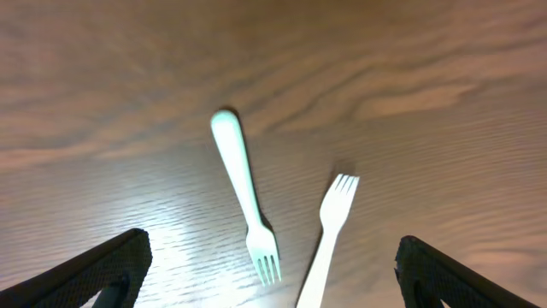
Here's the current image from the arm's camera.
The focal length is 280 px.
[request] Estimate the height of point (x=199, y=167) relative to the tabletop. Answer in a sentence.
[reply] Its height is 0.0 cm.
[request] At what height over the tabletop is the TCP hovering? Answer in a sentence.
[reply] The tips are 15.2 cm up.
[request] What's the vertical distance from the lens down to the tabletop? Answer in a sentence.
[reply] The camera is at 23.7 cm.
